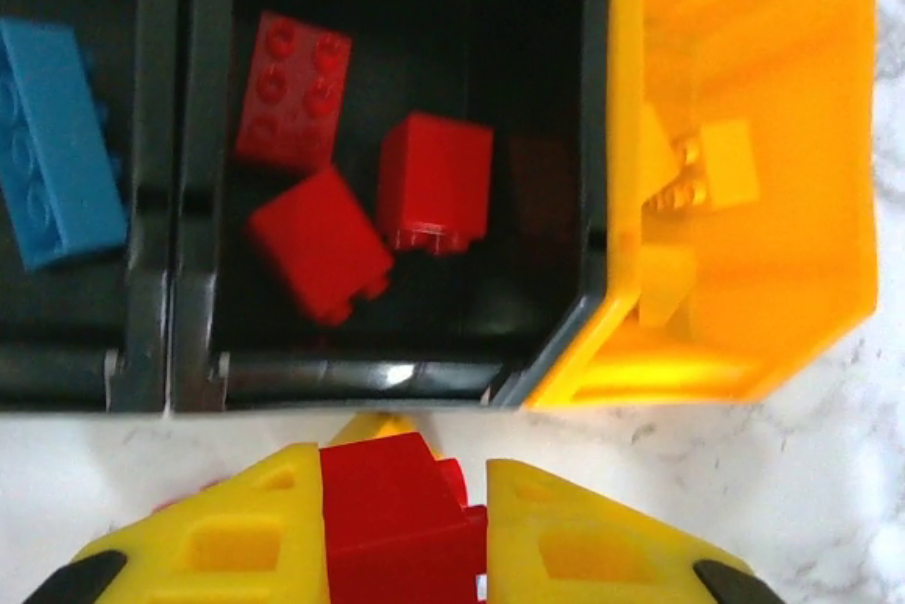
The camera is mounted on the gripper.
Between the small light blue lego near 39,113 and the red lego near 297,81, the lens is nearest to the small light blue lego.
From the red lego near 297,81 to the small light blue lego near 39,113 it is 8 cm.
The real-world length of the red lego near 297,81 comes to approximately 5 cm.
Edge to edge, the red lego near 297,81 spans 3 cm.
